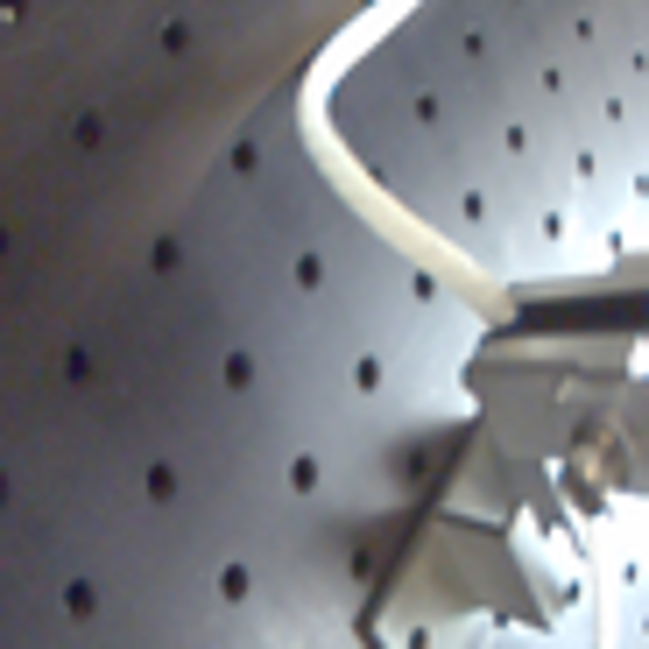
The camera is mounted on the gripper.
From the lens, the metal bracket fixture near (455, 581) is about 0.196 meters away.
The distance between the camera and pixel (257, 151) comes out to 0.171 meters.
In this image, the depth of pixel (412, 356) is roughly 0.198 meters.
Of pixel (38, 130) and pixel (370, 624), the shallower in depth is pixel (38, 130).
Along the camera's viewing axis, pixel (490, 483) is 0.203 meters out.
Between pixel (165, 610) and pixel (342, 95), the lens is nearest to pixel (165, 610).
As the crow flies, pixel (257, 151) to the metal bracket fixture near (455, 581) is 0.101 meters.
The Euclidean distance from pixel (38, 130) to pixel (412, 356) measures 0.105 meters.
